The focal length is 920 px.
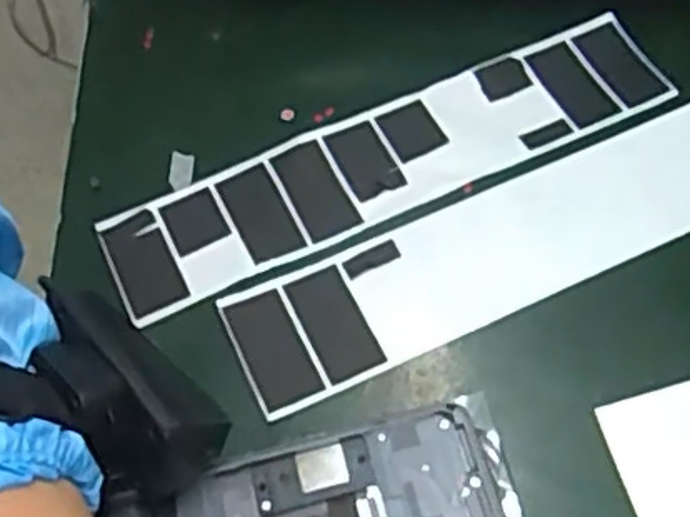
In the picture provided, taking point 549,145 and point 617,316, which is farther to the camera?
point 549,145

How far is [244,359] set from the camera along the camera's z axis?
1.212ft

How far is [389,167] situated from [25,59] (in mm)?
1182

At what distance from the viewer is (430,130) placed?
427mm

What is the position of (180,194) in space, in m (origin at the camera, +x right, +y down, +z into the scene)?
(-0.074, -0.029, 0.416)

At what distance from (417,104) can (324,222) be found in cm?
7.9

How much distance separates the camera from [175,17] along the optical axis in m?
0.469

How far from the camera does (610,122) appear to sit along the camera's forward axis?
42.4 cm

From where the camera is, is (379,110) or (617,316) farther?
(379,110)

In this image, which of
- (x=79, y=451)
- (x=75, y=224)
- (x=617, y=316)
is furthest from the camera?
(x=75, y=224)

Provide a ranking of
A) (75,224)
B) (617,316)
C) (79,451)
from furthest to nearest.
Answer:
(75,224), (617,316), (79,451)

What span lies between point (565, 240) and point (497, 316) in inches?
1.83

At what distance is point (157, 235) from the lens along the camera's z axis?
0.405 meters

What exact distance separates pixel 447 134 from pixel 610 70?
0.291ft

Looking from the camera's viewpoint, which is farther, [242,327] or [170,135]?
[170,135]

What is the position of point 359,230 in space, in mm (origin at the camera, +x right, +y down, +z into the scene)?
(6, -12, 401)

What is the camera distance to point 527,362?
14.36 inches

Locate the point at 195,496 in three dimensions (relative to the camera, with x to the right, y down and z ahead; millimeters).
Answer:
(-51, 81, 320)

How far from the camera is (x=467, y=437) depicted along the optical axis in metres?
0.322

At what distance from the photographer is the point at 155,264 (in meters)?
0.397

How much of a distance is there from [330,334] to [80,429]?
12.2 cm

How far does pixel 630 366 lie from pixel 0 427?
0.228m

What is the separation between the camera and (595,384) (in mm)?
356
